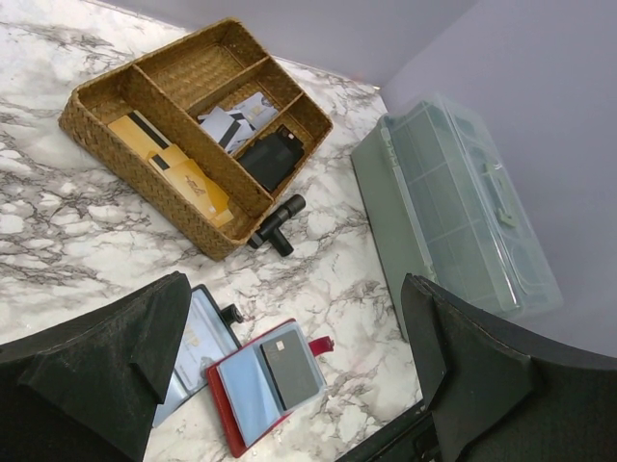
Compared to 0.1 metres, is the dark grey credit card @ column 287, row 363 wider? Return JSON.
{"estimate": false}
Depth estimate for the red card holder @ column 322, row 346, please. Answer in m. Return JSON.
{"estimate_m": 0.515}
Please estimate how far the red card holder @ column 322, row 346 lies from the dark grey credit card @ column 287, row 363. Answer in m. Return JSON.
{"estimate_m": 0.058}
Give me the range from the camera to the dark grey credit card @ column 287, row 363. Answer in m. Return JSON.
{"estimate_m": 0.480}
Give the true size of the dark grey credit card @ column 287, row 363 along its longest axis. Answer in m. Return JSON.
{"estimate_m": 0.086}
